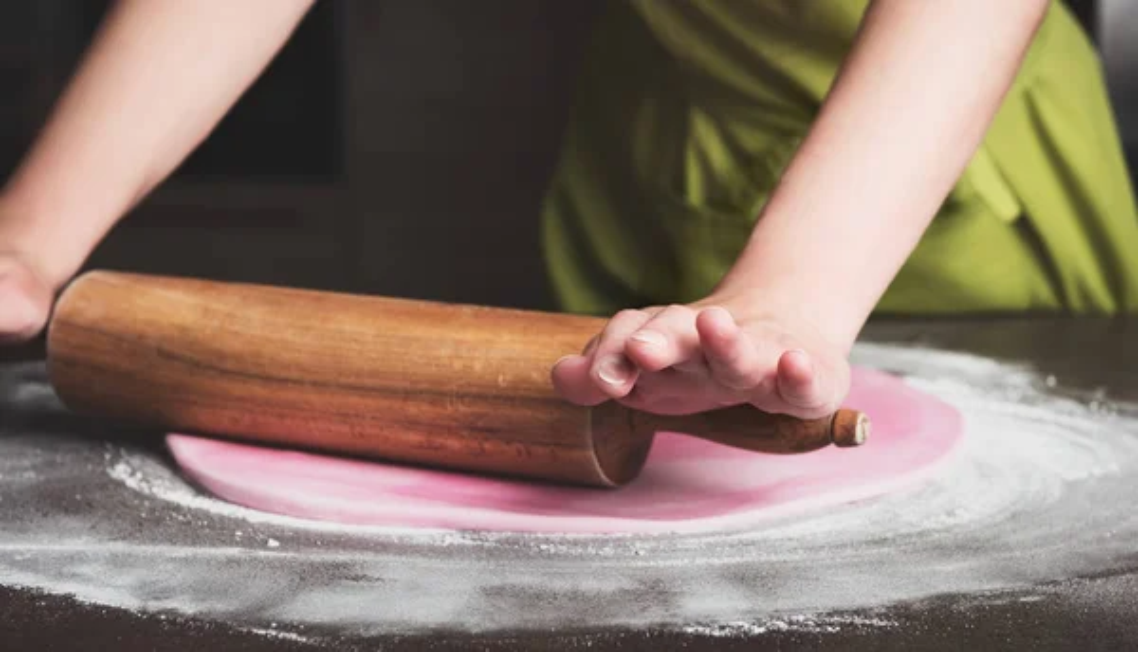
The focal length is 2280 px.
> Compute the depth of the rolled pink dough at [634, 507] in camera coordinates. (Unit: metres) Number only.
0.83
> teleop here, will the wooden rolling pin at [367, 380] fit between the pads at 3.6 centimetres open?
no
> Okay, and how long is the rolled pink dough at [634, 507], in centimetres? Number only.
28
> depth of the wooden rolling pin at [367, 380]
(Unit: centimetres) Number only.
86
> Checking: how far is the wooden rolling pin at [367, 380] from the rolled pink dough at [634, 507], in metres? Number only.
0.12
